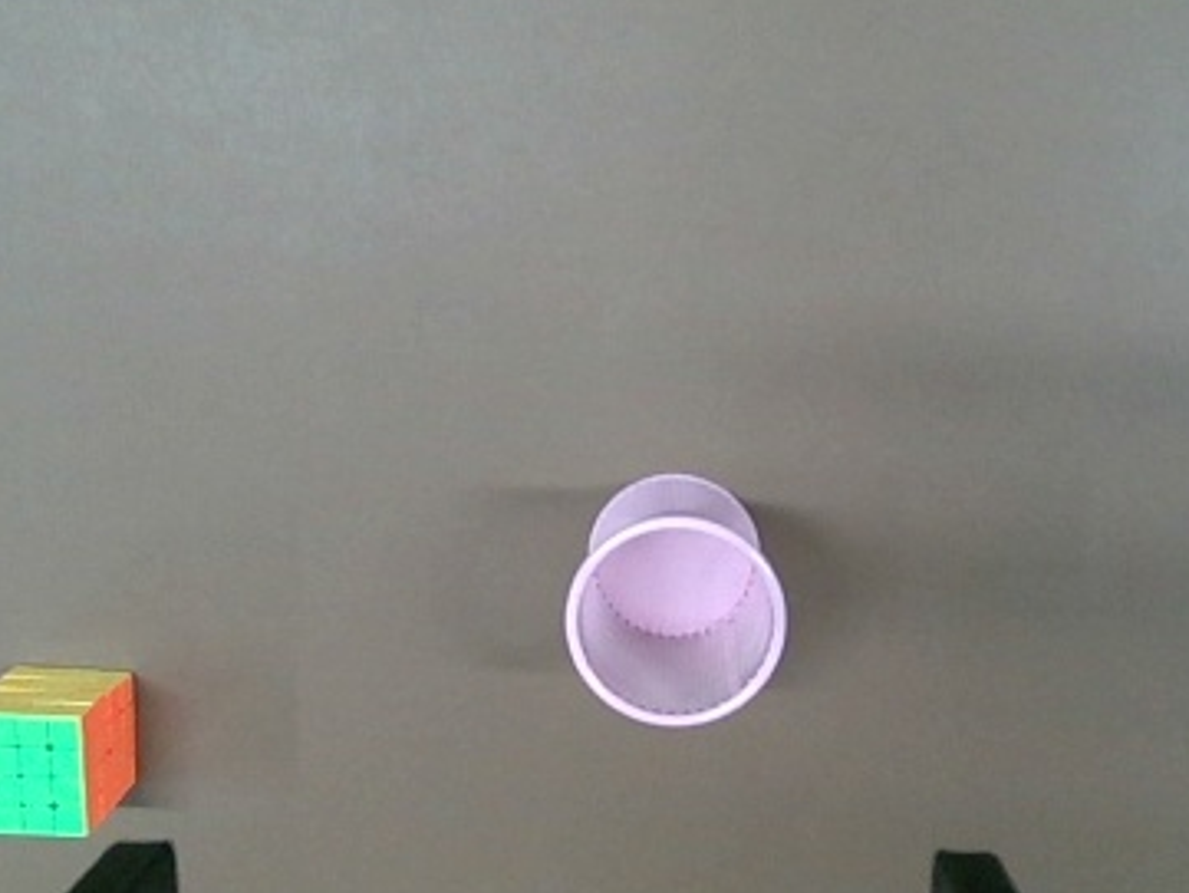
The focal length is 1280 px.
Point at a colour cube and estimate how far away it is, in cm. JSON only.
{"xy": [44, 746], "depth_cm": 57.9}
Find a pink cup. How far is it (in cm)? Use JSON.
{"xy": [673, 598], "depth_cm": 61.5}
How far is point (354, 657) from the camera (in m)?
0.634
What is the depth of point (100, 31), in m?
0.580
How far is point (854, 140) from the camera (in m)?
0.584
